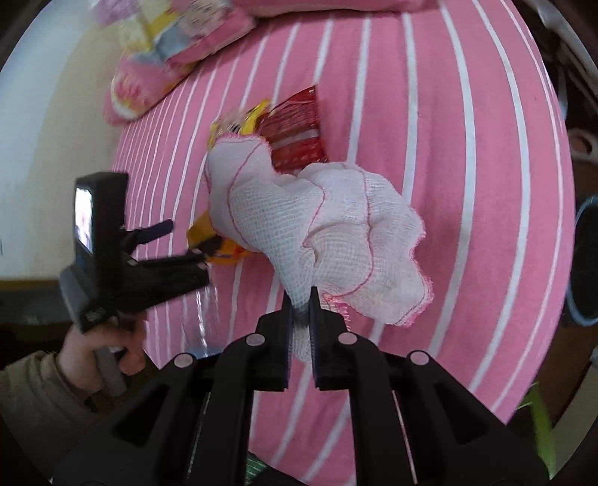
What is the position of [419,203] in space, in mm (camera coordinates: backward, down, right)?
(-195, -35, 114)

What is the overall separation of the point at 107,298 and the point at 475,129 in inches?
13.37

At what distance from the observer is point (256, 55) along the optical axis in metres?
0.313

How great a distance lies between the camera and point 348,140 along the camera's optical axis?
0.232 meters

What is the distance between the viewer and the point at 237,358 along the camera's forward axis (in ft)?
0.215

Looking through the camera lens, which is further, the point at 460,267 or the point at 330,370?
the point at 460,267

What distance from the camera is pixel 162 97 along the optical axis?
0.493m

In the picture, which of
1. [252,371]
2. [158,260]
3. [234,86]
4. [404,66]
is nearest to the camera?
[252,371]

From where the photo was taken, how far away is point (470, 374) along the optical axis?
0.154 metres

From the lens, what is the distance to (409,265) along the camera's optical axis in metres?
0.144

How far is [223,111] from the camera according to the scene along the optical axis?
1.113ft

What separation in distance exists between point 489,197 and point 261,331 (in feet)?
0.716

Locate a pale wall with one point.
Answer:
(45,131)

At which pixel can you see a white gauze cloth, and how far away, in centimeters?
(321, 224), 13.1 centimeters

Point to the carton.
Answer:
[200, 231]

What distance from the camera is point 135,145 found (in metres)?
0.593

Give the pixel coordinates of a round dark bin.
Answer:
[587, 262]

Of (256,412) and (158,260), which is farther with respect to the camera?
(256,412)

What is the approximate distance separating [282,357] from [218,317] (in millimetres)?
292

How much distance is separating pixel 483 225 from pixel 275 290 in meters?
0.239

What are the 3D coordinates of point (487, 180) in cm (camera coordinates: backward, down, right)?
(-15.7, -5.6, 17.8)
